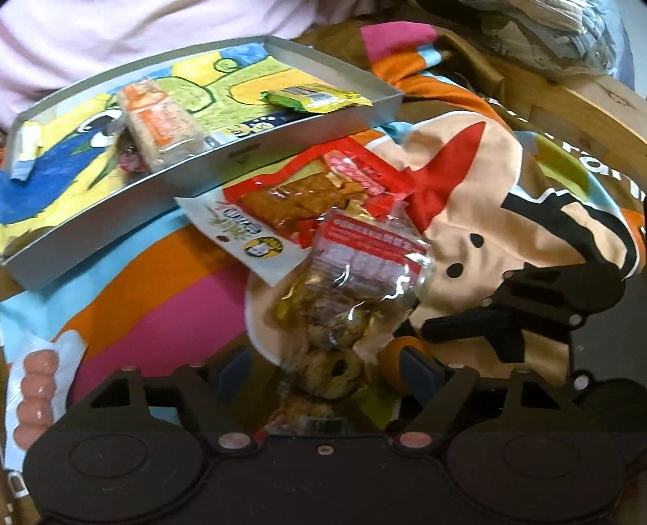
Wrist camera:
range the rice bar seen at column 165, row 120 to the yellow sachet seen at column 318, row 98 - 11.1 cm
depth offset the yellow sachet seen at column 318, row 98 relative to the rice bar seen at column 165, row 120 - 4.1 cm
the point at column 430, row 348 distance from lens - 19.3 cm
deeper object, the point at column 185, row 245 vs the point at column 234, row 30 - the point at column 234, row 30
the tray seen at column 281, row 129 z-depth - 19.6 cm
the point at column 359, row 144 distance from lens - 25.4 cm
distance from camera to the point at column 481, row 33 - 33.4 cm
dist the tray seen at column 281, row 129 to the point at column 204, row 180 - 6.2 cm
